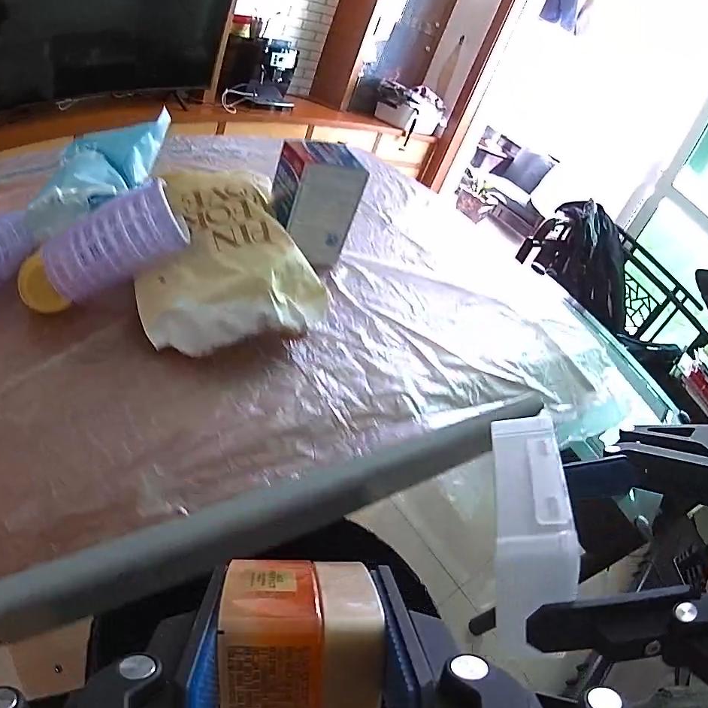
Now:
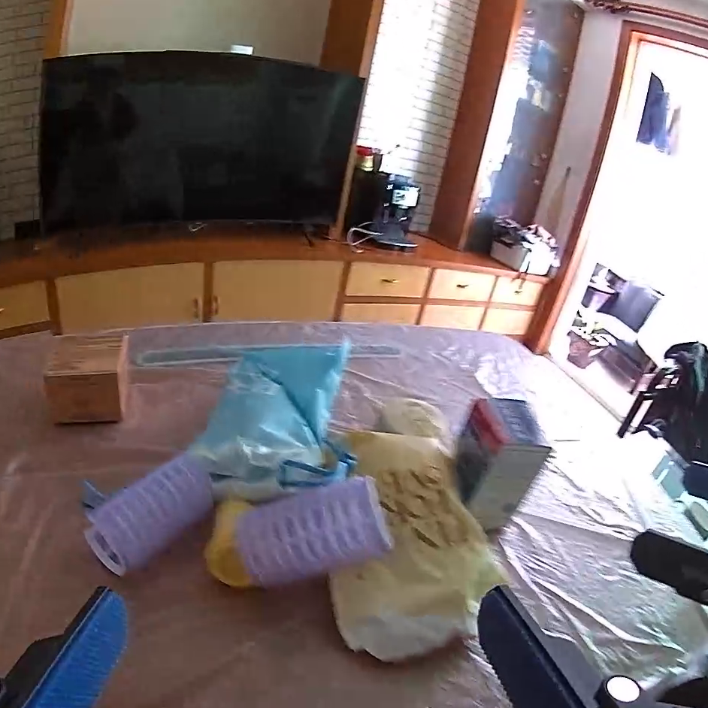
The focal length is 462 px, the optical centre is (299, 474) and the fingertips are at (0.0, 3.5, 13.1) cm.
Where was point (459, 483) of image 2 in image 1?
[277, 219]
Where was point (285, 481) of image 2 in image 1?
[94, 212]
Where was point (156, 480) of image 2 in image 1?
out of view
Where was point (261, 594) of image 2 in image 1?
[76, 315]
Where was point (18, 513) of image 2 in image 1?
out of view
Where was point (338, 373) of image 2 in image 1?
[157, 139]
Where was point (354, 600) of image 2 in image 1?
[157, 299]
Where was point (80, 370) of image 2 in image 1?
out of view
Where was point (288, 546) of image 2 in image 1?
[87, 249]
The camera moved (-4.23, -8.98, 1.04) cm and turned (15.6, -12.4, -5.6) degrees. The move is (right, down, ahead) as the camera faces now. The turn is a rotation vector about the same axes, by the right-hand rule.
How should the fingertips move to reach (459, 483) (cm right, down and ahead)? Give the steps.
Same point in image 1: (277, 219)
Lens distortion: too large to triangulate
Depth by eye ~ 28.1 cm
Right of the camera ~ 10.2 cm
Down from the camera ~ 0.6 cm
From the fingertips = (right, down, depth) - fingertips = (10.2, 0.6, 28.1) - (0.0, 3.5, 13.1) = (10.2, -2.9, 15.0) cm
Between the fingers? no
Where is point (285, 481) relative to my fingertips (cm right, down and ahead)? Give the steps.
Same point in image 1: (94, 212)
Lens distortion: too large to triangulate
Depth by eye ~ 24.1 cm
Right of the camera = (x - centre x) * depth / focal length = (285 - 299) * 24.1 / 462 = -0.7 cm
Down from the camera = (y - centre y) * depth / focal length = (481 - 474) * 24.1 / 462 = 0.4 cm
From the fingertips = (right, down, depth) - fingertips = (-0.7, 0.4, 24.1) - (0.0, 3.5, 13.1) = (-0.7, -3.1, 11.0) cm
Between the fingers? no
